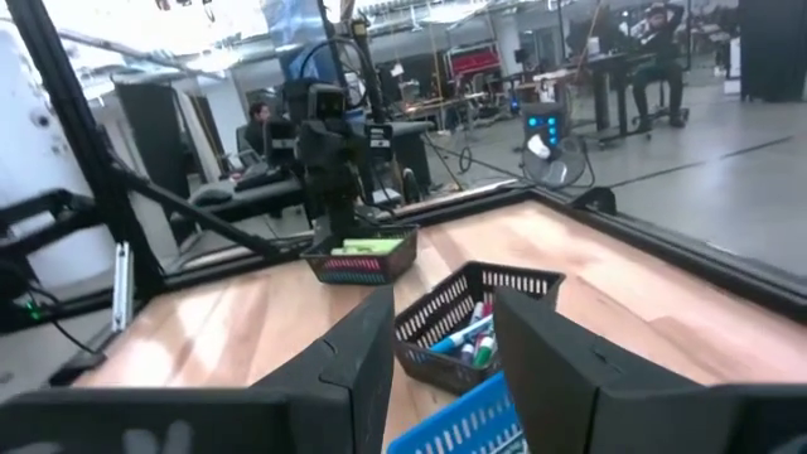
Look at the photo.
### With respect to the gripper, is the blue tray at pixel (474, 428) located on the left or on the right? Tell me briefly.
Right, judging by the image.

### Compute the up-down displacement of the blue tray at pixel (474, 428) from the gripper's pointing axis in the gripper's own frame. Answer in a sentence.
Moving 15.2 centimetres down aligns it.

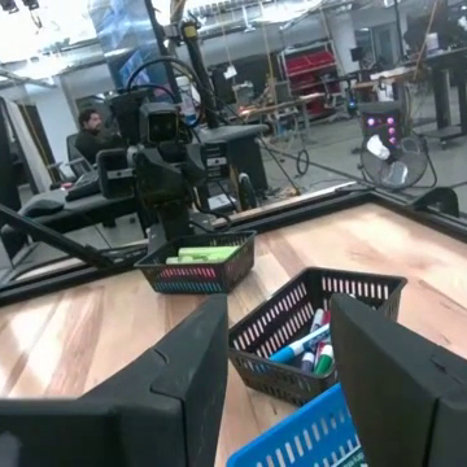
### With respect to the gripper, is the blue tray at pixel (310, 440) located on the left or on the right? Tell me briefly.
Right, judging by the image.

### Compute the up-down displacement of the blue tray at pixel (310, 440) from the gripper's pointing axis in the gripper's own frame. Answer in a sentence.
Moving 15.0 centimetres down aligns it.

